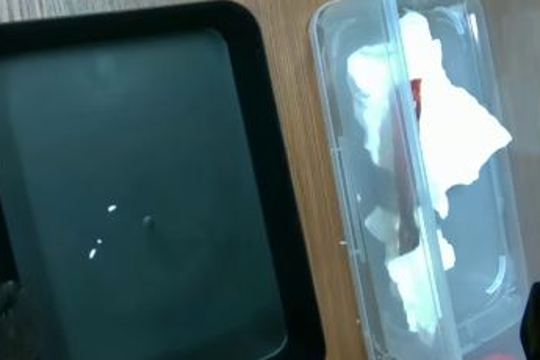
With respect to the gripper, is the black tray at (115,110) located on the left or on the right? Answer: left
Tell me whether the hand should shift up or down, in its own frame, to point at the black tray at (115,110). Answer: down
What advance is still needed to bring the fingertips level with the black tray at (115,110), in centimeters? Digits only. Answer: 24.0
